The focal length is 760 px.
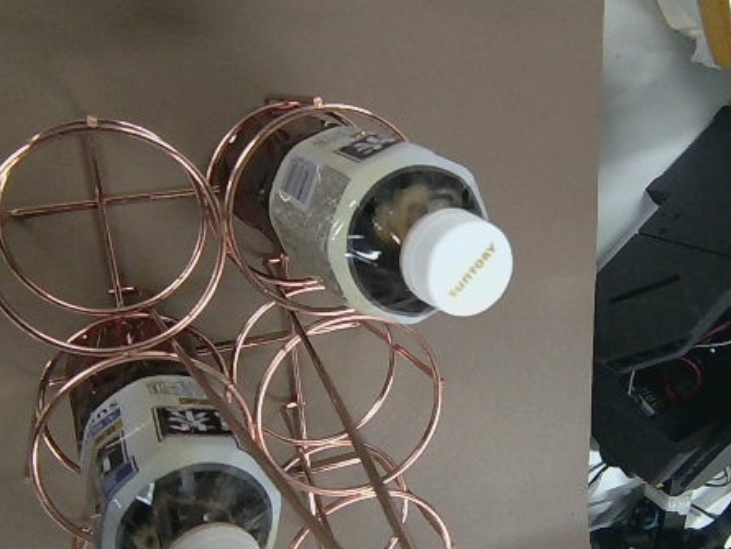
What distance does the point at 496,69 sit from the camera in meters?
0.448

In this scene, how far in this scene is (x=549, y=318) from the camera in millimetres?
499

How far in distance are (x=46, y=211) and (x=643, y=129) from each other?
0.454 meters

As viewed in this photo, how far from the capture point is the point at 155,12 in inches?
15.01

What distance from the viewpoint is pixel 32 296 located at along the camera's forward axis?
1.281ft

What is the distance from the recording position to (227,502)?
273 mm

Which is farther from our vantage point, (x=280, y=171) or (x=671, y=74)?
(x=671, y=74)

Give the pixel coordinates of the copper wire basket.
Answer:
[104,211]

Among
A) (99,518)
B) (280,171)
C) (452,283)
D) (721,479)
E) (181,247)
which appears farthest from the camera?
(721,479)

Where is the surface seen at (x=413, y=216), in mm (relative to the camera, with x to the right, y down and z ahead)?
(17, -20, 266)

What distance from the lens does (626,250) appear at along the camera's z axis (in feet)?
1.947

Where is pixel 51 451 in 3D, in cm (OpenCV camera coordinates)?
(-16.3, 9.2, 40.2)

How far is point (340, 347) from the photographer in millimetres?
454

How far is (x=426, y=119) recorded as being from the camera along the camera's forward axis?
1.445 ft

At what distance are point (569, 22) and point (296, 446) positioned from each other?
0.985ft

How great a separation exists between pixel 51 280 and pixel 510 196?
263mm

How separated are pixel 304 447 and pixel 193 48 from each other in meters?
0.232

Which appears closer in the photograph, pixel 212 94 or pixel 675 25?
pixel 212 94
